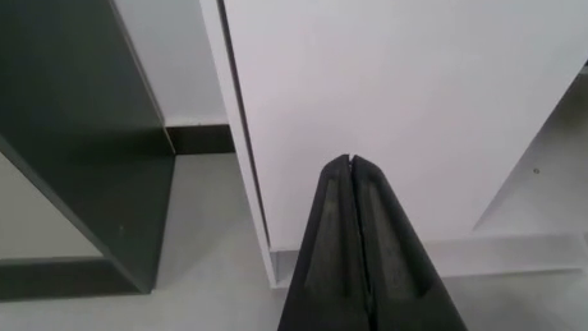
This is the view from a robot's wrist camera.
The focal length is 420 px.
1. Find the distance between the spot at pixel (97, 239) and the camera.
47.3 cm
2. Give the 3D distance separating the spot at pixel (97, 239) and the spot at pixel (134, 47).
27.5 cm
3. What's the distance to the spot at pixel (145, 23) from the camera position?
56.9 cm
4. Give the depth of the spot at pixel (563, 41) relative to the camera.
26.8 cm
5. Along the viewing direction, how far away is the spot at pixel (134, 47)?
59.8 cm
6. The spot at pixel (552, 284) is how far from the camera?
60.8 cm
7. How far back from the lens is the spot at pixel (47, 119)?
39.4 cm
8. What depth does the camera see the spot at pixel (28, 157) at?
36.2 cm
